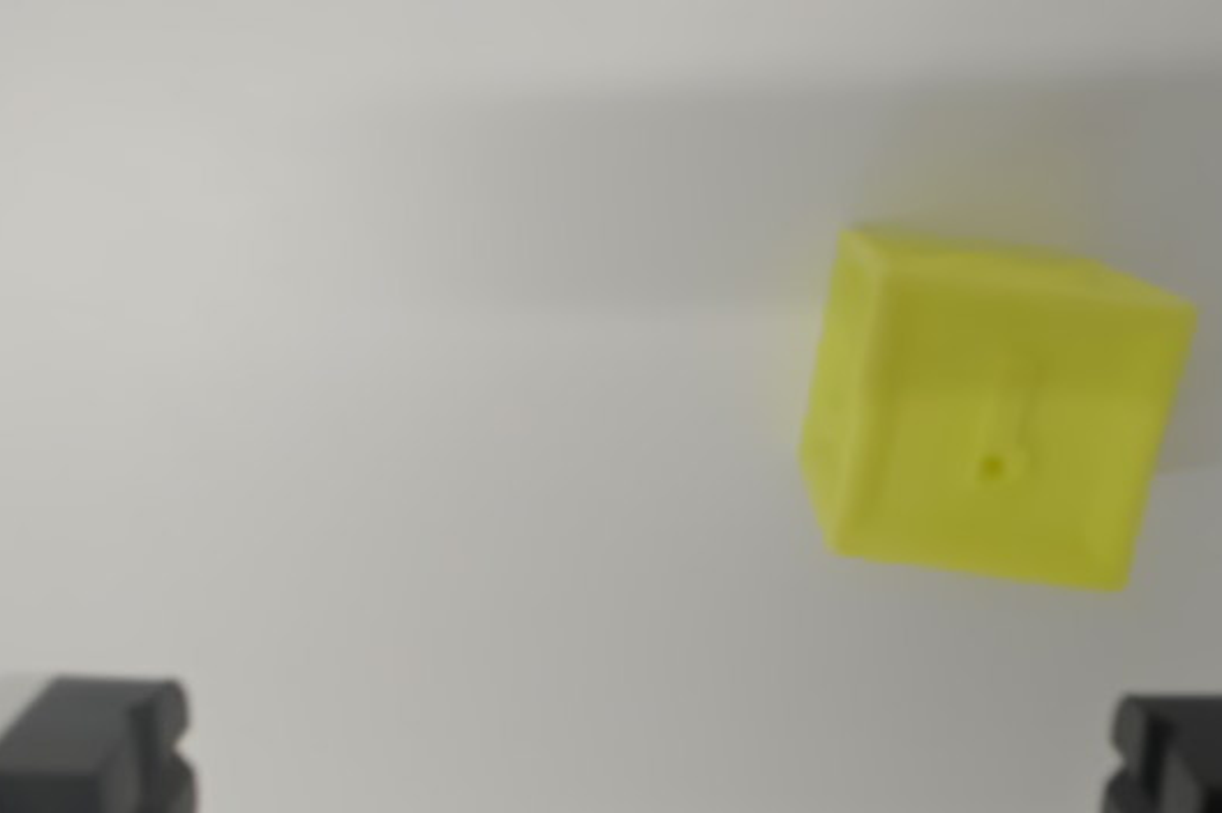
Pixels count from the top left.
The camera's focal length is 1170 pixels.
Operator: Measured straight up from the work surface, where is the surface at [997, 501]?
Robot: It's 2.0 inches up.
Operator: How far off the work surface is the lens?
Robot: It's 9.9 inches up.
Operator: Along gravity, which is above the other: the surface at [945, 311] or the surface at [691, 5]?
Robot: It's the surface at [945, 311].
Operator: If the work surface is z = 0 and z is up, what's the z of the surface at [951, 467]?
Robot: Its height is 2.0 inches.
